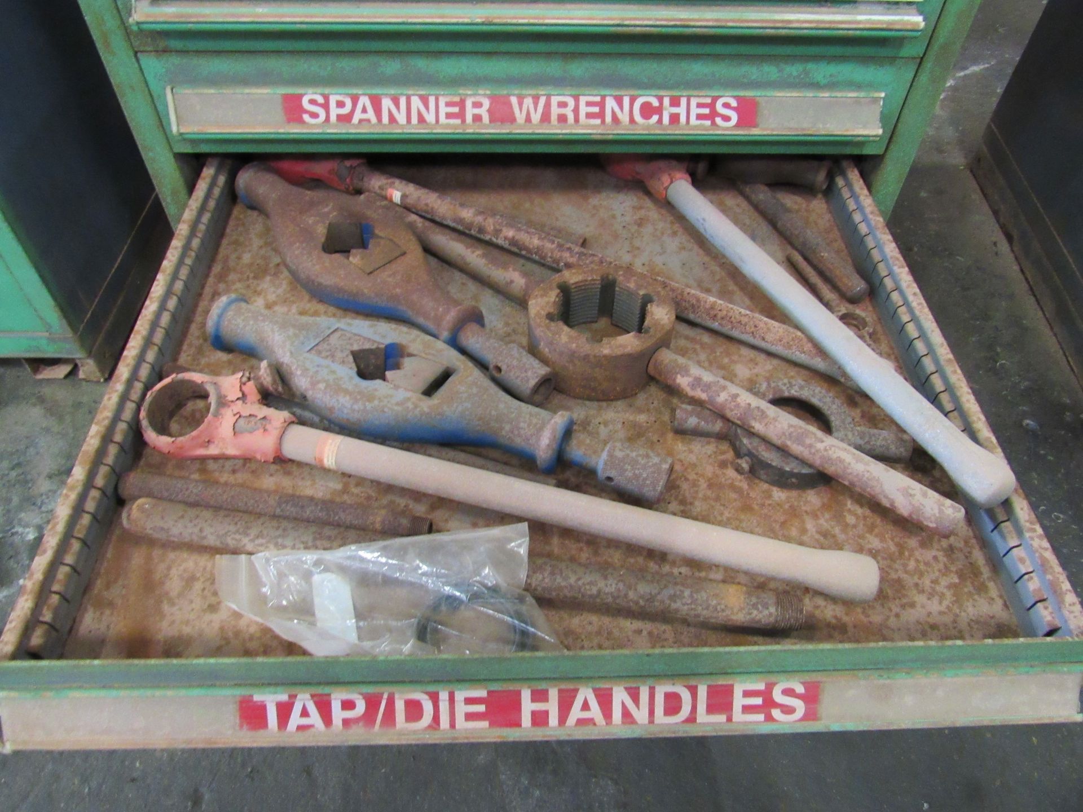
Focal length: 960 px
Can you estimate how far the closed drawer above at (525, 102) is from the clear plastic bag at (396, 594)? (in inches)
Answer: Close to 18.4 in.
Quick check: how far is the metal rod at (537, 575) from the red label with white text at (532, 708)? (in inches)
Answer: Roughly 3.6 in in a straight line.
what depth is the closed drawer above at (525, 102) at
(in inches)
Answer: That's 34.5 in.
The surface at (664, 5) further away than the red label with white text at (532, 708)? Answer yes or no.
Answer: Yes
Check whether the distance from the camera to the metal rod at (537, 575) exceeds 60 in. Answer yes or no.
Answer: No
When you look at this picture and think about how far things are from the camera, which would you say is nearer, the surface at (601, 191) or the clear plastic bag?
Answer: That's the clear plastic bag.
